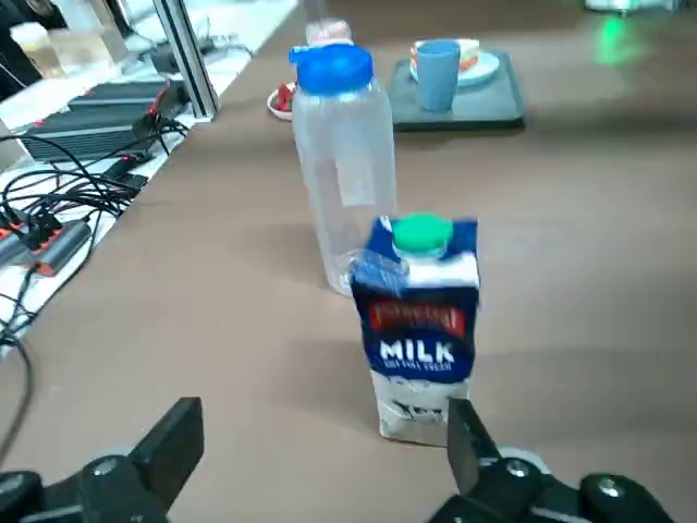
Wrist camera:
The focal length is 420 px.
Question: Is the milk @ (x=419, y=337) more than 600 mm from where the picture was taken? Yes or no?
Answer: No.

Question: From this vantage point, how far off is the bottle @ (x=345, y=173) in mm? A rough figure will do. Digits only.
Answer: 382

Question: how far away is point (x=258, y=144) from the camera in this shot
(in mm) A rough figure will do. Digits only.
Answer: 790

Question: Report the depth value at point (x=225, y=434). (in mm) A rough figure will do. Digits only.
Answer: 385

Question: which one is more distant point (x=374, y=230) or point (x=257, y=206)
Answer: point (x=257, y=206)

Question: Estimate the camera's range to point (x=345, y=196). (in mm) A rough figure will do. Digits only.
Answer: 397

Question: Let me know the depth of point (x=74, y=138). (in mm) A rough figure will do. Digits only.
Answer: 819

